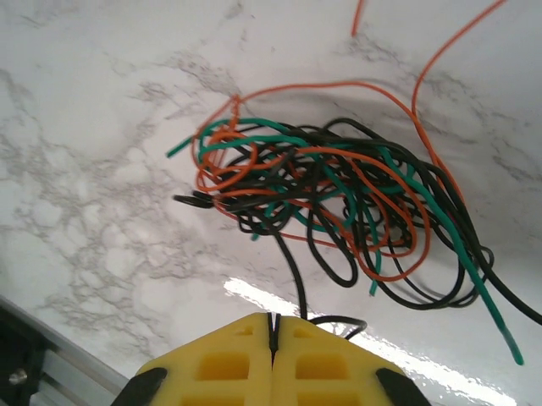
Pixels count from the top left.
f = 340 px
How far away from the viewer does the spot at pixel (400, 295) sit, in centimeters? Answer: ~17.4 centimeters
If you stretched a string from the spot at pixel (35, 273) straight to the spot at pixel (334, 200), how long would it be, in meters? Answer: ~0.277 meters
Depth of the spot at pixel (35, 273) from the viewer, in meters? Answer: ~0.295 meters
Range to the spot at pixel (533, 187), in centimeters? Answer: ~15.2 centimeters
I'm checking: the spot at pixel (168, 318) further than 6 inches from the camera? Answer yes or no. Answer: yes
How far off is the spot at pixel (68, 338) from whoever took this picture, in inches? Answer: ~10.9 inches
